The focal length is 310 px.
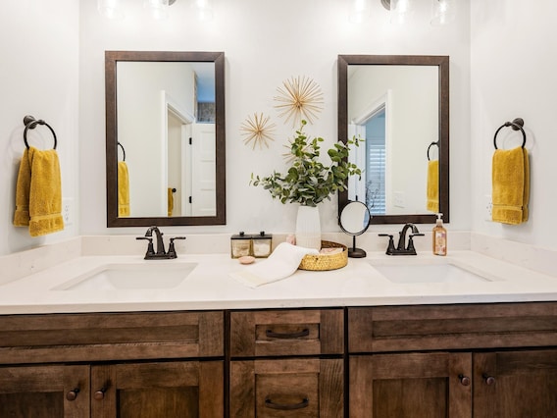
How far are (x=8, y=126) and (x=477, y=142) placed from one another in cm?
213

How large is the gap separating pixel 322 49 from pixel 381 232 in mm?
1026

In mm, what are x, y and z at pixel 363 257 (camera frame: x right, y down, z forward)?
(427, 244, 1552)

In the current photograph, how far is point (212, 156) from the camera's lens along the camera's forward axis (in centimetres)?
162

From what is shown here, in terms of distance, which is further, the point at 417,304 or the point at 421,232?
the point at 421,232

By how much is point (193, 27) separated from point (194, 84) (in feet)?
1.00

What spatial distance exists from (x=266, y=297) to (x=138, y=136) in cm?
113

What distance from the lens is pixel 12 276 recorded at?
1.18 meters

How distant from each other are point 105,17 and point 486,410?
2.36 meters

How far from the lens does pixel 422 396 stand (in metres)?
1.02

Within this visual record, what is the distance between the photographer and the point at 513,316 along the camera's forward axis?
1.03 m

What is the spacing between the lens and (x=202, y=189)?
1629 mm

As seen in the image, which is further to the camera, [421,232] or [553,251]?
[421,232]

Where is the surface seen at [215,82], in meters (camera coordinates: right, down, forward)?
(-0.33, -0.65, 1.61)

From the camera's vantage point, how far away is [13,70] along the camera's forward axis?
120cm

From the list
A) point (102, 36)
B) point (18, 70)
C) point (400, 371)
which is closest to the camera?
point (400, 371)

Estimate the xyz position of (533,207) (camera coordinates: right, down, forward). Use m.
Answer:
(1.08, -0.01, 1.29)

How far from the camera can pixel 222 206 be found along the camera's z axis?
5.35 ft

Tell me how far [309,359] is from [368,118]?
1215 millimetres

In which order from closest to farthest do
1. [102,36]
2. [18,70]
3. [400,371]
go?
[400,371], [18,70], [102,36]

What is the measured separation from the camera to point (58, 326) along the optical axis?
97cm

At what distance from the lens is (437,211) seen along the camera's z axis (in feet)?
5.50
